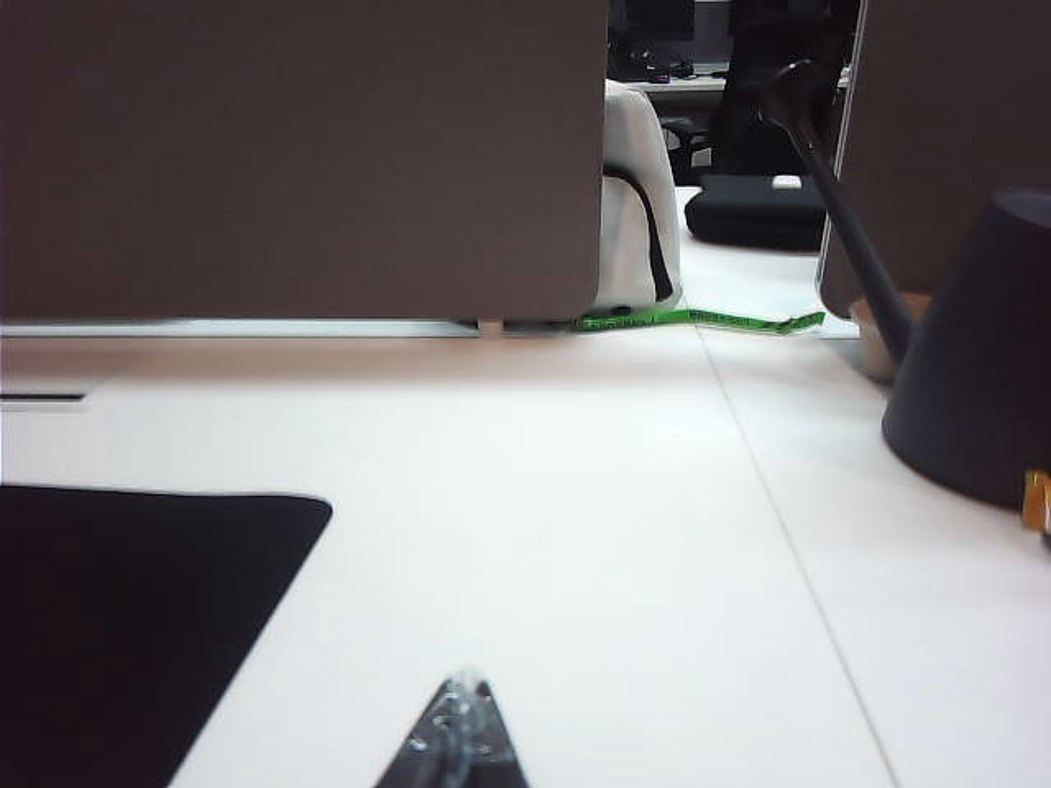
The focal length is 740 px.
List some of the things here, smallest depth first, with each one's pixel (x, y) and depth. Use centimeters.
- black mouse pad: [125, 618], 37.6 cm
- black cone-shaped object: [969, 409], 46.4 cm
- beige cup: [877, 365], 63.0 cm
- brown desk divider panel: [174, 158], 64.1 cm
- green measuring tape: [642, 319], 74.5 cm
- white bag: [639, 247], 74.8 cm
- black case: [738, 210], 100.9 cm
- black office chair: [692, 138], 357.4 cm

